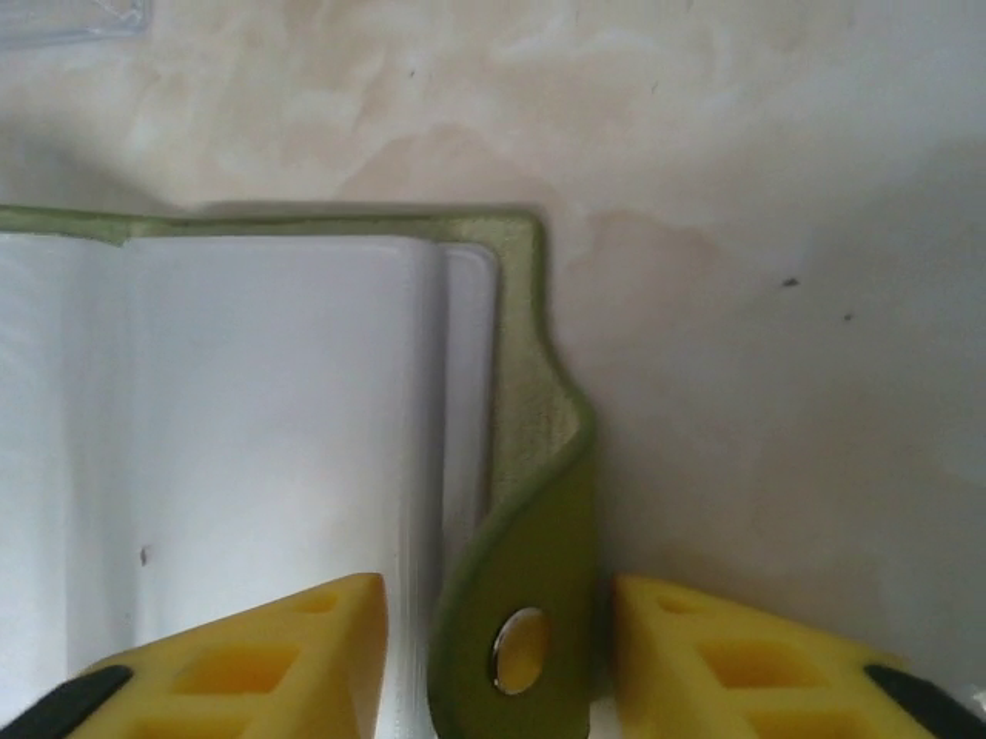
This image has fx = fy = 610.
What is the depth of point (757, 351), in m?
0.082
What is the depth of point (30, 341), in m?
0.128
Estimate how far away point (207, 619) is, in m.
0.118
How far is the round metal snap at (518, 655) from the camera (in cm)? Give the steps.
True size ≈ 1.0 cm
Opposite edges: (508, 693), (531, 607)
Size in the image = √((531 - 508)² + (693 - 607)²) = 89 px
Distance from the camera = focal length · true size / size in the image = 610 · 1.0 / 89 = 6.9 cm
